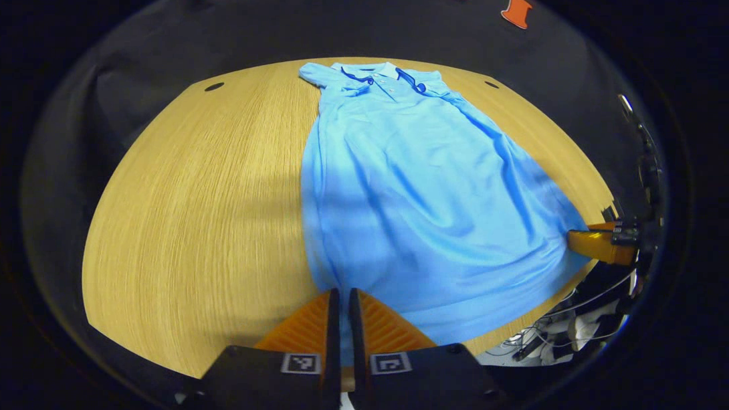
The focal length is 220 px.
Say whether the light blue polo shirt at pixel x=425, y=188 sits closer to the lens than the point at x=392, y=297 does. No
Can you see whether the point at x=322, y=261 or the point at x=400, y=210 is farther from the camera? point at x=400, y=210
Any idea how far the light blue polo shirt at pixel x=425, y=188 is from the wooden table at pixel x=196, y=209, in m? 0.231
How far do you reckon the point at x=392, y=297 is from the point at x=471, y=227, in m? 0.100
